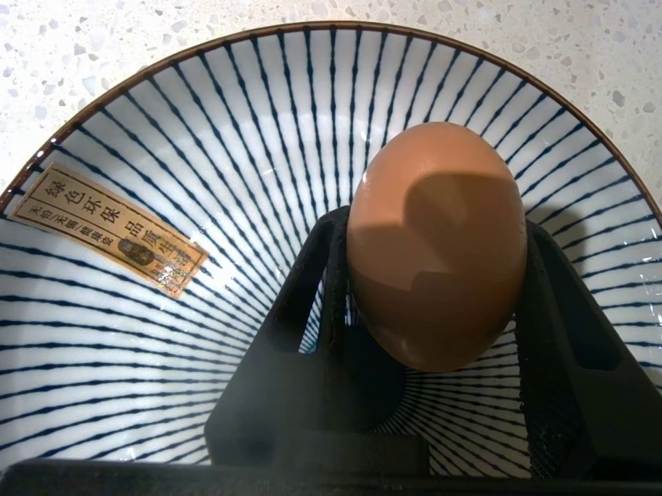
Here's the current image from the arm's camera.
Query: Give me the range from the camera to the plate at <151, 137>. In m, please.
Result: 0.109m.
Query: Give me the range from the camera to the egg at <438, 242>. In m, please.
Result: 0.088m.
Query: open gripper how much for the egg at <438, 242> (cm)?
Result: 4.0cm.
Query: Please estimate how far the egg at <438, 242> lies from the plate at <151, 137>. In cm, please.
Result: 7.5cm.
